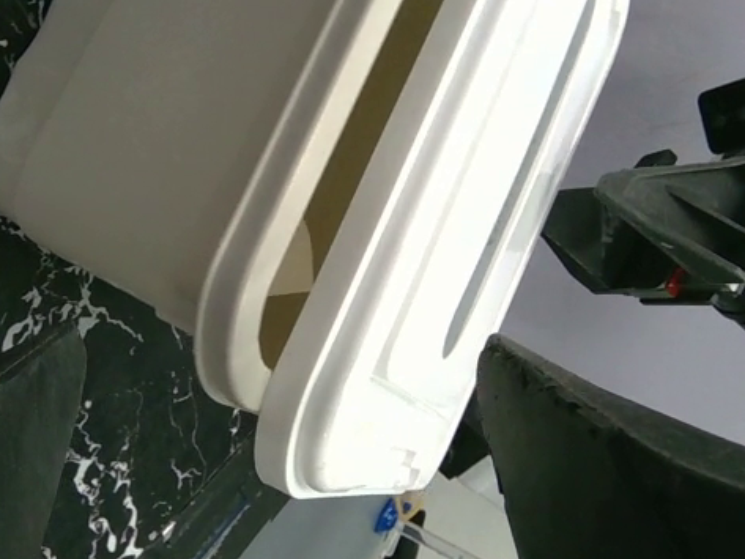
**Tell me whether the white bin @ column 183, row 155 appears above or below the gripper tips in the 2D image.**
above

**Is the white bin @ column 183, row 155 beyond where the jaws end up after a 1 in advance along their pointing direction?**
yes

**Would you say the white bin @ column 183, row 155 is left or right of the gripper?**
left

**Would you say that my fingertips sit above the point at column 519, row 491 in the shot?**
yes

